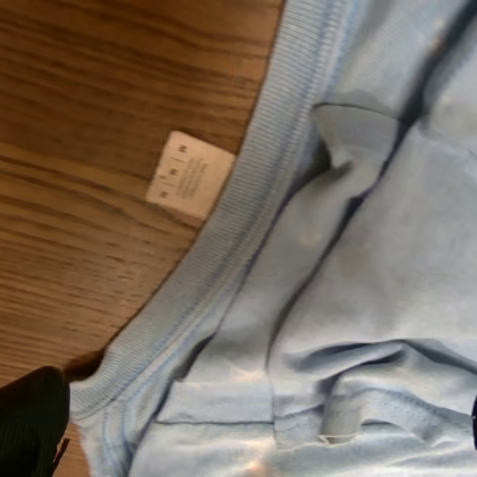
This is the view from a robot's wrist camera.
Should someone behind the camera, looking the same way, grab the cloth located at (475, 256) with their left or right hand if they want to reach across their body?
left
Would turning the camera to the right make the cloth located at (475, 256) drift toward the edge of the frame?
no
